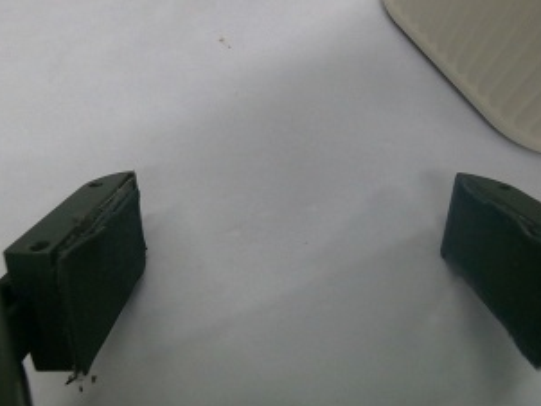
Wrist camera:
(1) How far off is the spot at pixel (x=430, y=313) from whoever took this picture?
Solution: 9.8 cm
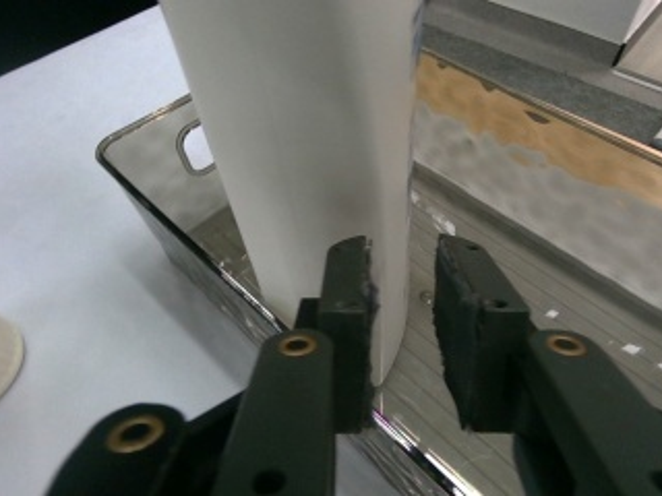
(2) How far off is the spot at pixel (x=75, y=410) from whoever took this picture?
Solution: 21.1 cm
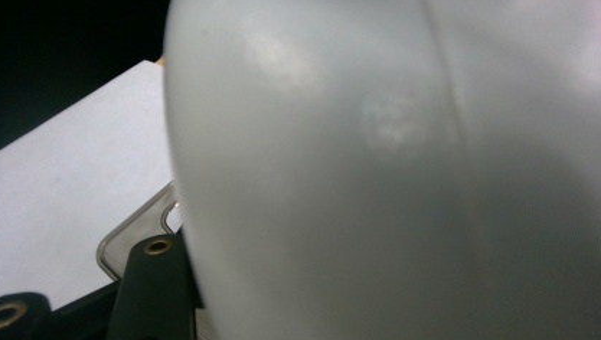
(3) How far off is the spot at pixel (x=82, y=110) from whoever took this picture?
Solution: 35.0 cm
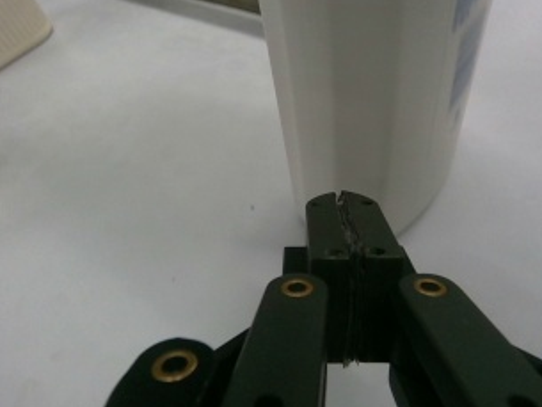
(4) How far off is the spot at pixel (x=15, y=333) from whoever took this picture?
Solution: 16.3 cm
